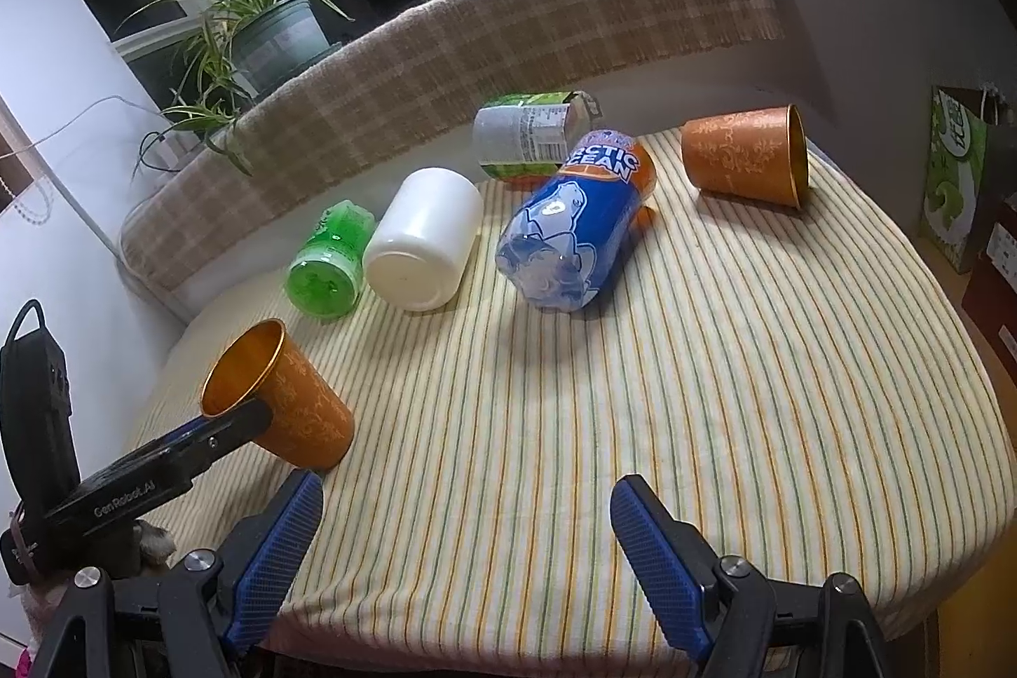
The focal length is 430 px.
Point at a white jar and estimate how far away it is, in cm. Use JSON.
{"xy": [417, 253], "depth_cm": 27.8}
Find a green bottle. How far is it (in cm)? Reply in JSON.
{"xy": [324, 285], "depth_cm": 35.6}
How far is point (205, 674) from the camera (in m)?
0.041
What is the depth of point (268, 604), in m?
0.071
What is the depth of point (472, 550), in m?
0.192
